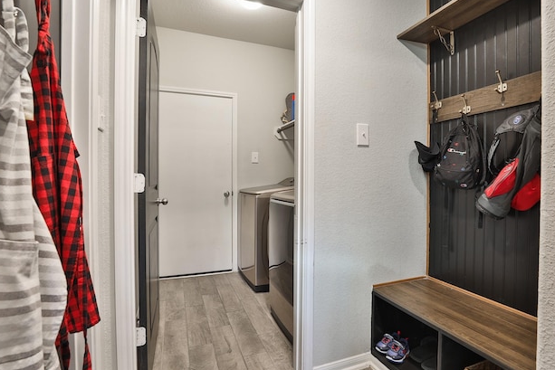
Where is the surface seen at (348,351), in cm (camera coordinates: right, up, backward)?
(40, -95, -157)

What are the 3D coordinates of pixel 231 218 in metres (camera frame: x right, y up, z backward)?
(-0.53, -0.38, -3.12)

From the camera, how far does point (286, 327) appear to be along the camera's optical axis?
1854mm

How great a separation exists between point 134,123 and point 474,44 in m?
1.80

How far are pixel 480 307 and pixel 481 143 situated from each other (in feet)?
2.70

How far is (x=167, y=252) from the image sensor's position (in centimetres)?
289

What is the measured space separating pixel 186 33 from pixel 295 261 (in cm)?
270

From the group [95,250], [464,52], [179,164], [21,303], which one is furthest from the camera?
[179,164]

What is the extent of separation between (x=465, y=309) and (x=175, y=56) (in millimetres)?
3197

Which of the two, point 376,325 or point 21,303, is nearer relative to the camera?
point 21,303

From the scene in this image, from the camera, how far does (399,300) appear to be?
4.73ft

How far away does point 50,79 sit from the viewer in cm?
53

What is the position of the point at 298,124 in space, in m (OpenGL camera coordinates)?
(0.11, 0.33, -1.49)

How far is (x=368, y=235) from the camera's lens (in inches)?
62.9

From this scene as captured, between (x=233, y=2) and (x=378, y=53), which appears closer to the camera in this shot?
(x=378, y=53)

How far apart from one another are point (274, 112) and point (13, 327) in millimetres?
3095

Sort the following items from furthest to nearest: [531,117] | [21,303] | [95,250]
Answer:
[531,117]
[95,250]
[21,303]

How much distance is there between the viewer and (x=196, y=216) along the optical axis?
2.99m

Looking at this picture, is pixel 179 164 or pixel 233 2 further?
pixel 179 164

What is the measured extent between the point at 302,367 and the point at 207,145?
2.29 m

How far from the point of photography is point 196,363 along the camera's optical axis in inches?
64.1

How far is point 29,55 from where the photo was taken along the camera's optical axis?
41 centimetres

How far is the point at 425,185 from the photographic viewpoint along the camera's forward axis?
1.73m
